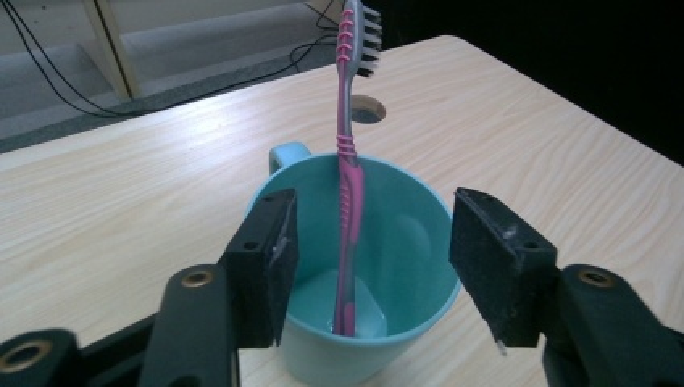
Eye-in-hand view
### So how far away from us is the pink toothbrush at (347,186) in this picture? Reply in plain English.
15.9 centimetres.

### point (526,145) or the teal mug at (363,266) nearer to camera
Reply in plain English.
It's the teal mug at (363,266).

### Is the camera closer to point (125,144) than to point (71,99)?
yes

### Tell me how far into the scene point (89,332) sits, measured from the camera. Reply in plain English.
That's 19.1 centimetres.

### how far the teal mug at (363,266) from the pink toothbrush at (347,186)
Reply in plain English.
Estimated: 7.4 centimetres.

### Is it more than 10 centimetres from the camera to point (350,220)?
yes

